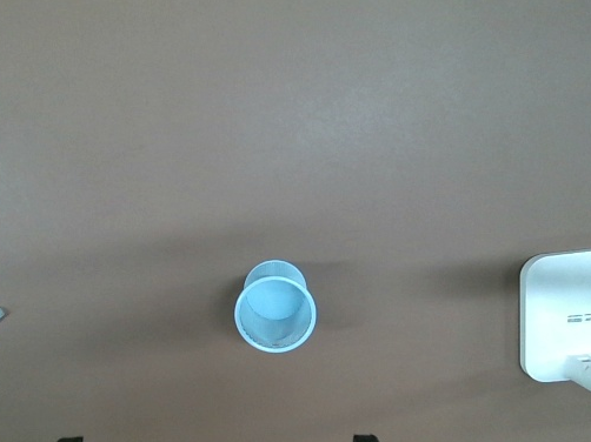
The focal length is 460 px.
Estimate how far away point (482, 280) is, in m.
0.579
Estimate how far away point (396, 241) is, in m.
0.575
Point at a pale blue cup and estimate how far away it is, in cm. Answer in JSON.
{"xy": [276, 309], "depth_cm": 59.6}
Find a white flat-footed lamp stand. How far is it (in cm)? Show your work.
Pixel: (571, 292)
Opposite edges: (571, 252), (571, 379)
Size in pixels = 379 − 252 = 127 px
Actual size ≈ 15.9 cm
Depth = focal length × actual size ÷ size in pixels = 460 × 15.9 ÷ 127 = 57.6 cm
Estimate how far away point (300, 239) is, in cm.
58.2
